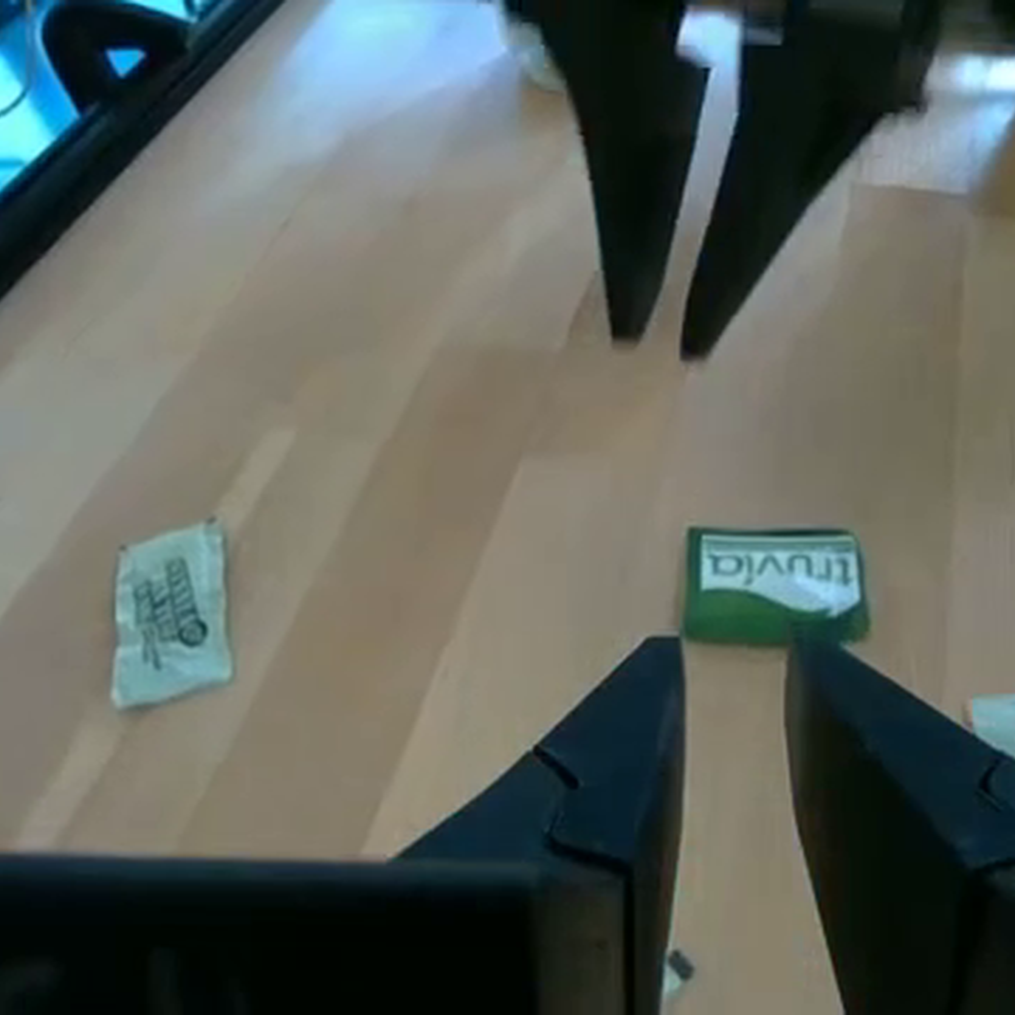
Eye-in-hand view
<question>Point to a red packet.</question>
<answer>not found</answer>
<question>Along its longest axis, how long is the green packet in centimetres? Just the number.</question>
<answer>5.3</answer>
